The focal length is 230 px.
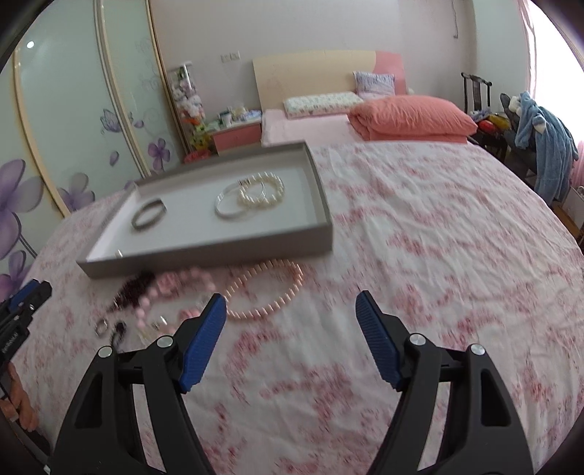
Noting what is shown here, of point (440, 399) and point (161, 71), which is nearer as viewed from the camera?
point (440, 399)

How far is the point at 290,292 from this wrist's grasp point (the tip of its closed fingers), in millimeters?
47

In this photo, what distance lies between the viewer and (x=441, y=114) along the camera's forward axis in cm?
87.5

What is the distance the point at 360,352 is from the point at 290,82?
2183mm

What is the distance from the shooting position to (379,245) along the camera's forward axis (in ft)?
0.65

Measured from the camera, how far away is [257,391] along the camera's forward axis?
0.397ft

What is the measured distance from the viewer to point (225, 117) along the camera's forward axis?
69.70 inches

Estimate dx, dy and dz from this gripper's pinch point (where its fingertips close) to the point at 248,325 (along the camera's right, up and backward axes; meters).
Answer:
(-0.033, -0.030, -0.029)

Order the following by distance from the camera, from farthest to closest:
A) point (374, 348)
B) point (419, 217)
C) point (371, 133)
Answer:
point (371, 133)
point (419, 217)
point (374, 348)

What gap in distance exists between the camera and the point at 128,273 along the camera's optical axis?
205 millimetres

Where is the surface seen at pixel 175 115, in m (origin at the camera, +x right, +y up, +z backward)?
(-1.163, 1.213, -1.789)

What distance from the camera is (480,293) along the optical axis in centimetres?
13.8

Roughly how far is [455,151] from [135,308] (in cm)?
55.8

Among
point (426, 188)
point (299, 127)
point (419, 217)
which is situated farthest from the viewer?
point (299, 127)

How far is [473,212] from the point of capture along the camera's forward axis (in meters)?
0.21

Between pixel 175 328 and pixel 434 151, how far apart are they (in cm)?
46.8

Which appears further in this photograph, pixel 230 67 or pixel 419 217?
pixel 230 67

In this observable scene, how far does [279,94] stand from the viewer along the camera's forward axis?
1787 millimetres

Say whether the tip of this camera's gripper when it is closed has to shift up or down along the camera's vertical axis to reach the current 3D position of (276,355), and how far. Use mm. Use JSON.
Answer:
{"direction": "down", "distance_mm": 44}

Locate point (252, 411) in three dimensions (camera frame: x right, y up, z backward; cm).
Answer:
(-2.5, -11.0, -11.1)

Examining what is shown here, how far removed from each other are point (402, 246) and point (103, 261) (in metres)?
0.32

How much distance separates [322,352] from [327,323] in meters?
0.02

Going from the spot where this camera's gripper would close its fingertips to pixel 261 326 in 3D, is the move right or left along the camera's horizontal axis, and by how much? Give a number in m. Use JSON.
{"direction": "left", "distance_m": 0.023}

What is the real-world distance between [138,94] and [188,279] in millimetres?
1898

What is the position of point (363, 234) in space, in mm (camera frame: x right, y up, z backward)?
(69, 3, -211)

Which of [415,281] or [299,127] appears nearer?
[415,281]

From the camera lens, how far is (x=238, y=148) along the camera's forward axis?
185.4 centimetres
